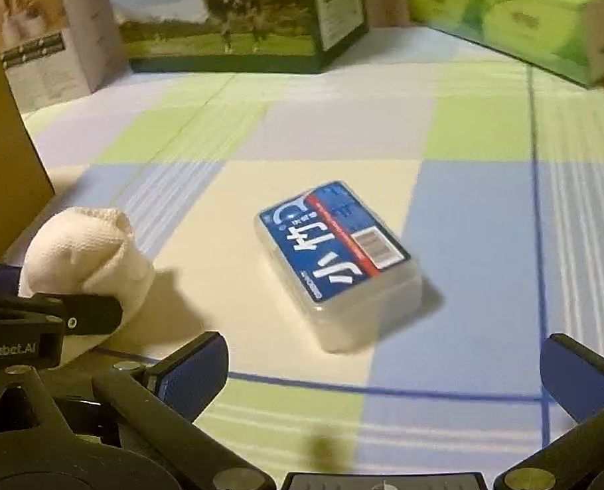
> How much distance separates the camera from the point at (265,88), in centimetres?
46 centimetres.
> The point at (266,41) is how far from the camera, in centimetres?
46 centimetres.
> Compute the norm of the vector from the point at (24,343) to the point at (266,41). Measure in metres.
0.39 metres.
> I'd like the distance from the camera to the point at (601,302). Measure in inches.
8 inches.
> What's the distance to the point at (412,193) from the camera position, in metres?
0.30 metres.
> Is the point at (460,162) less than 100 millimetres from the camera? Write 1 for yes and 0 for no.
0
